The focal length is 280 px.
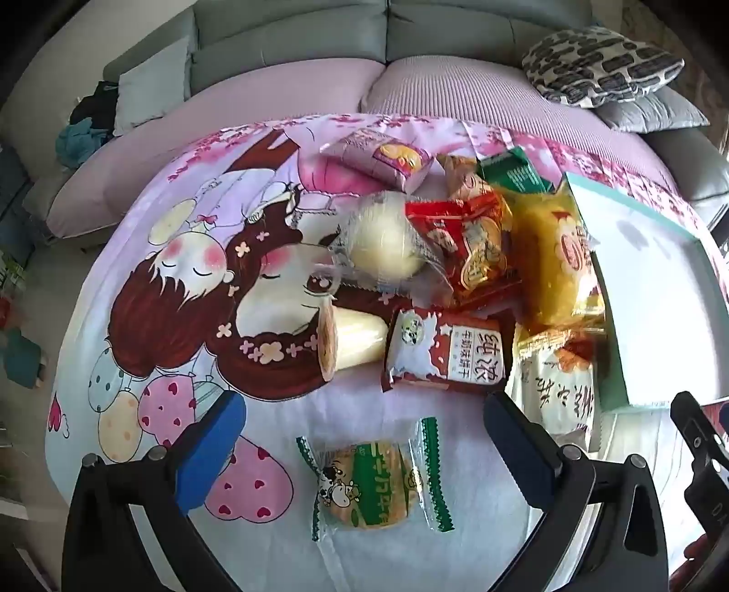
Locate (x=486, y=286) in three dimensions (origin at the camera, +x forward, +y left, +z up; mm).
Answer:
(168, -80, 17)

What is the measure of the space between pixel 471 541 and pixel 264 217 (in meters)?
0.30

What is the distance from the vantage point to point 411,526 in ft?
0.40

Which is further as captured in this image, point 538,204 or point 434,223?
point 434,223

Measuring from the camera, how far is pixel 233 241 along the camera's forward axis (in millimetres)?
228

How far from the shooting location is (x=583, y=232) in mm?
120

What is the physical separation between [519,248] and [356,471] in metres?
0.16

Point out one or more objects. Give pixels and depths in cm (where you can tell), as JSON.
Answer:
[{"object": "cartoon-print cloth", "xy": [183, 281], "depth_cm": 21.1}, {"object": "pale roll cake", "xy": [351, 342], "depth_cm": 15.1}, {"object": "red snack bag", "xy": [468, 245], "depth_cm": 14.8}, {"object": "yellow bread bag", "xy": [551, 258], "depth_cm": 12.5}, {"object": "red-and-white cracker packet", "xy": [448, 351], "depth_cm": 14.8}, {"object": "green-and-clear wrapped biscuit pack", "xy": [371, 482]}]

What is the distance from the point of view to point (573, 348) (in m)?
0.14

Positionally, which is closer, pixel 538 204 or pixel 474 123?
pixel 538 204

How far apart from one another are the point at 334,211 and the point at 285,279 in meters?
0.08

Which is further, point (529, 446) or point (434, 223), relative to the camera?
point (434, 223)

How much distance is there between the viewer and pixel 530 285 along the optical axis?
14.9cm

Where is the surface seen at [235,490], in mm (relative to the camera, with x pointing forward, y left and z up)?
(137, 80, -111)

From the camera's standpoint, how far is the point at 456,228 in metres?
0.16

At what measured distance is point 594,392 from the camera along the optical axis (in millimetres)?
132

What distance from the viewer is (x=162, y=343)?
0.19 metres

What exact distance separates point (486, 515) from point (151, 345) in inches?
10.77
